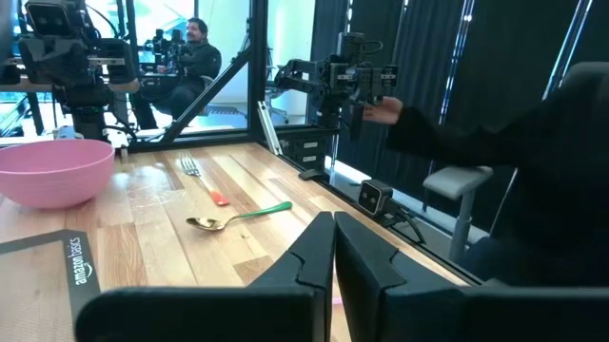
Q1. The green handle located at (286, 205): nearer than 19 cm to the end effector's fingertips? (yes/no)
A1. no

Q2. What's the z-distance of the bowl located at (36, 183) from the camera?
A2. 38.8 cm

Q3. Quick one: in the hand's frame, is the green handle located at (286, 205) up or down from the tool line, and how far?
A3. down: 16.8 cm

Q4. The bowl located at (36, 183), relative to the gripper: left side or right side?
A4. left

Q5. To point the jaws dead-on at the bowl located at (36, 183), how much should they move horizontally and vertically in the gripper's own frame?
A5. left: 35.5 cm, down: 8.9 cm

